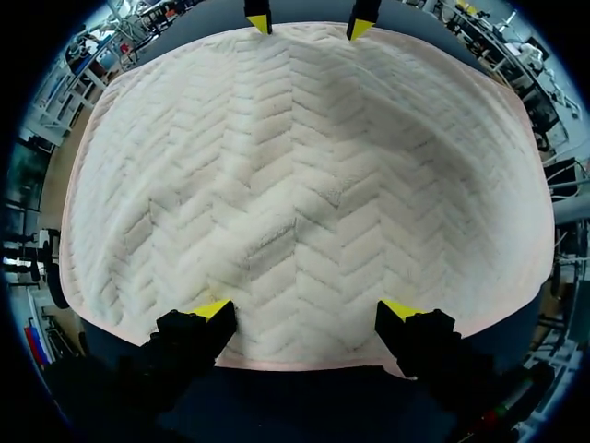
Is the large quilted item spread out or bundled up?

Spread out

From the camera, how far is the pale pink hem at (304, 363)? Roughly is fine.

approx. 10 centimeters

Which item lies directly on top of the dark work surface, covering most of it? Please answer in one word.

Cloth

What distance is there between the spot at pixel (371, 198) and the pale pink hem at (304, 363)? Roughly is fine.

approx. 11 centimeters

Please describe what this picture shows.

A pale quilted cloth with a zigzag pattern and a pink edge lies spread over a dark surface, with black grippers with yellow tips around it and a cluttered workspace in the background.

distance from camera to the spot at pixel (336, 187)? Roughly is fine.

approx. 11 centimeters

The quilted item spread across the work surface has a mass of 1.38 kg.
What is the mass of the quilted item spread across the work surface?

The quilted item has a mass of 1.38 kg.

